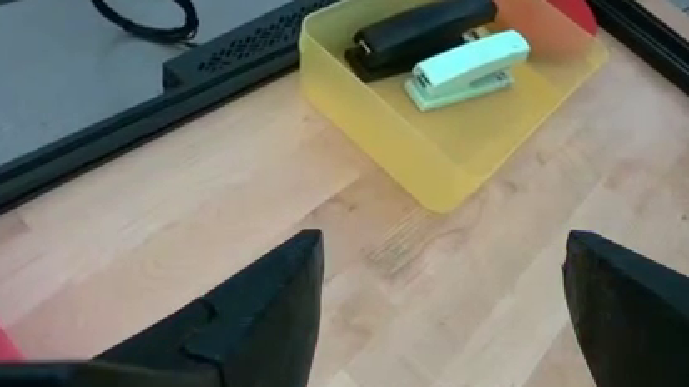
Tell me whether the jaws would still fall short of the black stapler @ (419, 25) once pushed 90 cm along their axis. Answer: no
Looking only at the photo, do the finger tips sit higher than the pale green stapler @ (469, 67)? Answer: no
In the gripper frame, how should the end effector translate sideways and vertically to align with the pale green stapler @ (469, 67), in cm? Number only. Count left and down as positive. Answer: [-6.0, 3.8]
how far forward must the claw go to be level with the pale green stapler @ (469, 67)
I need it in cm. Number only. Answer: 38.4
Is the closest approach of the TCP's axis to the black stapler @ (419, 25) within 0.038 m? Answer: yes
